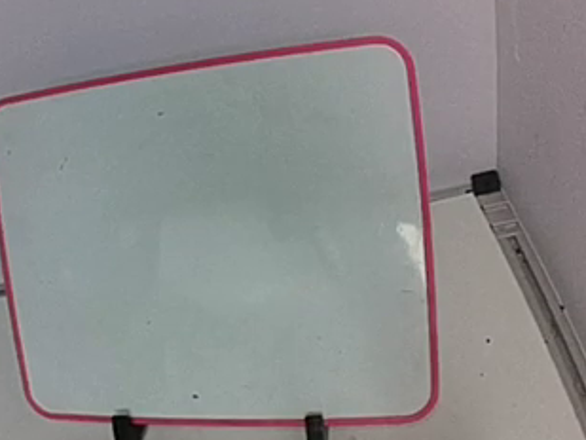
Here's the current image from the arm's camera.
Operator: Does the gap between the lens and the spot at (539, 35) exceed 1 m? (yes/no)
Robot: no
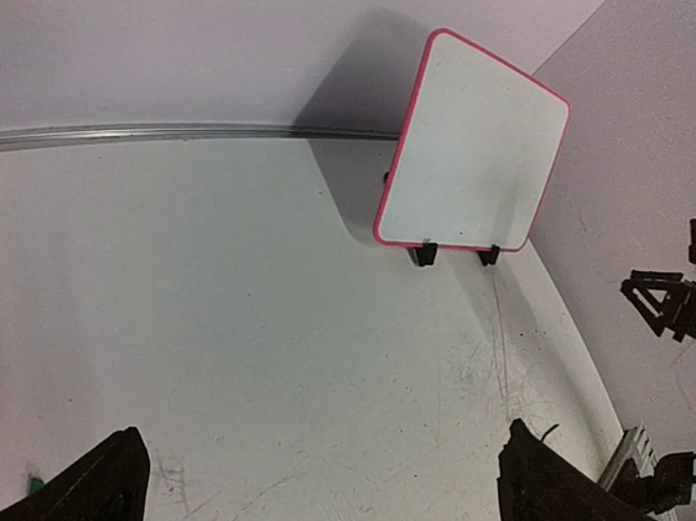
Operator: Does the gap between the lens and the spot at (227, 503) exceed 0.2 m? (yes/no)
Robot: yes
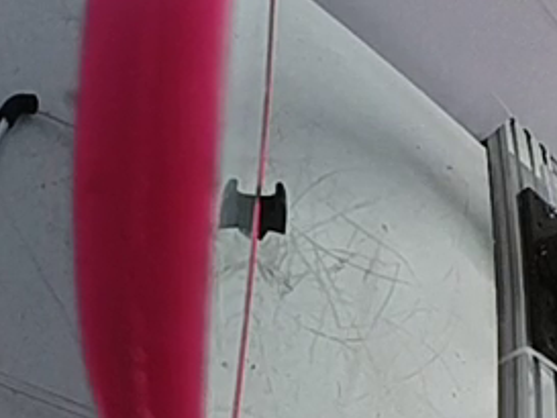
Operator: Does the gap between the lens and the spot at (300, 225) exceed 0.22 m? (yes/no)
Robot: yes
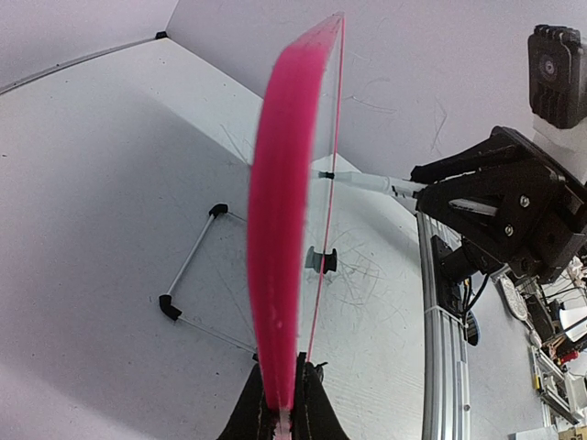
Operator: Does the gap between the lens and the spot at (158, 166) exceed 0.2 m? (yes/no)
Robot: yes
